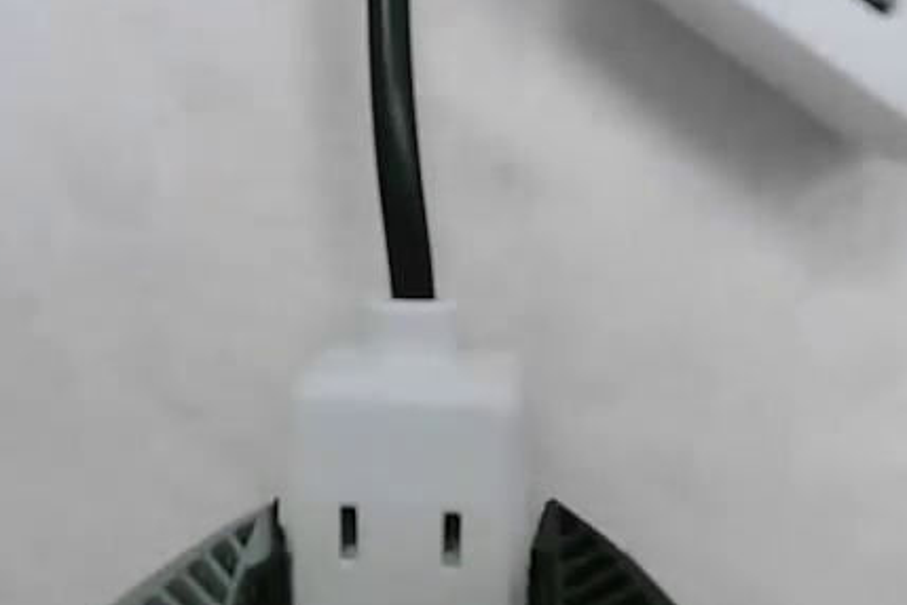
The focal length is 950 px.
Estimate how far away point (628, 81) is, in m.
0.120
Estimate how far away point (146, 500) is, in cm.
14.2
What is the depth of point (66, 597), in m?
0.148
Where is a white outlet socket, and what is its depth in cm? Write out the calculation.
Location: (409, 428)
Endpoints: (286, 526), (531, 529)
Apparent size = √((531 − 286)² + (529 − 526)²) = 245 px
Actual size ≈ 2.9 cm
Distance = focal length × actual size / apparent size = 950 × 2.9 / 245 = 11.2 cm
